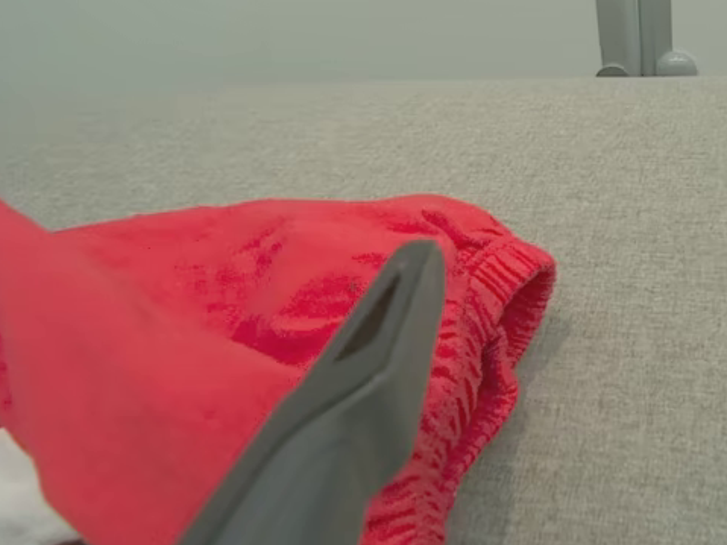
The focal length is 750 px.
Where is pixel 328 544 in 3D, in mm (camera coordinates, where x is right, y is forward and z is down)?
(-3, 74, 25)

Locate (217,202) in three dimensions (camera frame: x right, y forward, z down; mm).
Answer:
(-62, 360, -32)

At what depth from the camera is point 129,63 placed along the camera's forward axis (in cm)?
92.8

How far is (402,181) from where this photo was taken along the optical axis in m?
0.336

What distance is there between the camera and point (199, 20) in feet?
2.781

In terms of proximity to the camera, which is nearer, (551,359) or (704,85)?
(551,359)

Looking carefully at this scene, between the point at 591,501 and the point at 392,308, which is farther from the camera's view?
the point at 591,501

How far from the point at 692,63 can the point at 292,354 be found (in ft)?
1.950

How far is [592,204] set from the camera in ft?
0.932

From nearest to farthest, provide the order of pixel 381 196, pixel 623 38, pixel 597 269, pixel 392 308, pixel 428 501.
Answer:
pixel 392 308
pixel 428 501
pixel 597 269
pixel 381 196
pixel 623 38

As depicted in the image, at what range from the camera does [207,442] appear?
0.507 feet

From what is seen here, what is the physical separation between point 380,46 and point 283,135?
1.308 feet

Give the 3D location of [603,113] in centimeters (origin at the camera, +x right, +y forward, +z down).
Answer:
(11.6, 35.0, -7.8)

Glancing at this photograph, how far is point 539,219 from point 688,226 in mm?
58

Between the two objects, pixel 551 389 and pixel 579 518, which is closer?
pixel 579 518

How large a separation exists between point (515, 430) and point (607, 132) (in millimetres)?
174

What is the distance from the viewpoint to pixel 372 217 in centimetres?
21.0

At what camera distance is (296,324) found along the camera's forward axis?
0.186m

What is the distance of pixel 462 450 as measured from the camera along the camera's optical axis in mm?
184

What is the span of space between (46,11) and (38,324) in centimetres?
85.0

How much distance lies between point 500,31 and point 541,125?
386 mm

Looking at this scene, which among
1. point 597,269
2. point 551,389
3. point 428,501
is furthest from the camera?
point 597,269

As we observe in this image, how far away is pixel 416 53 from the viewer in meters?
0.755
